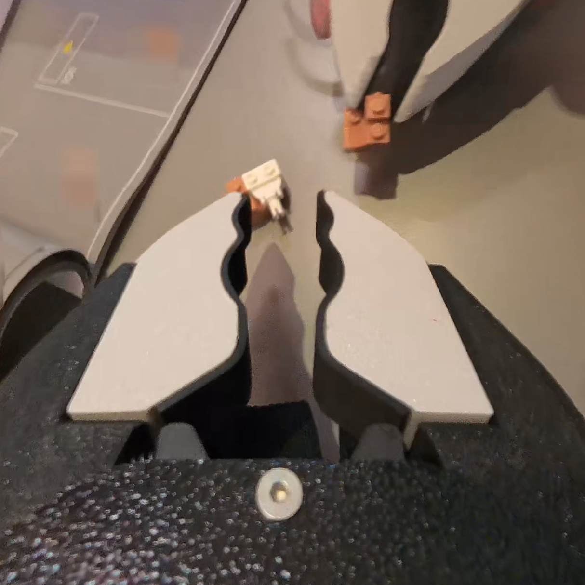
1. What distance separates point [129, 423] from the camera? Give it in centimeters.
6.5 cm
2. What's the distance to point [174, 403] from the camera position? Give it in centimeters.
6.7 cm
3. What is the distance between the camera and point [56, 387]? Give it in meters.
0.068 m
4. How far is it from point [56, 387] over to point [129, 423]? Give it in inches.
0.6 in
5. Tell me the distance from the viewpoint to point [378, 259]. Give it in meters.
0.095 m
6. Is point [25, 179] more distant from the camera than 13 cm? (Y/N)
Y
